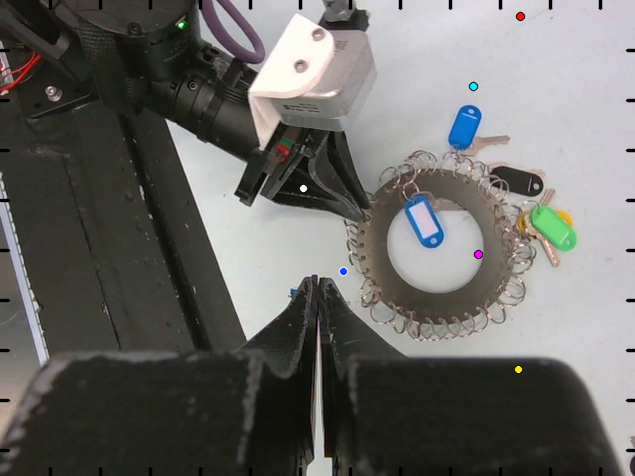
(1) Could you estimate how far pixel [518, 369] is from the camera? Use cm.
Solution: 3.3
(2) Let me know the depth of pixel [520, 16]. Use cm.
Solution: 38.4
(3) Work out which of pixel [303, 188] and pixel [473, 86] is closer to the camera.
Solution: pixel [303, 188]
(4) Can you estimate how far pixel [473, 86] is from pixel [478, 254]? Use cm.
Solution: 16.4
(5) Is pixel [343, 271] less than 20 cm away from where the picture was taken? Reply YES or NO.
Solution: NO
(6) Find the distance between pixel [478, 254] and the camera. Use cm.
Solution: 33.7
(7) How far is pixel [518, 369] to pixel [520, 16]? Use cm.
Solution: 46.0
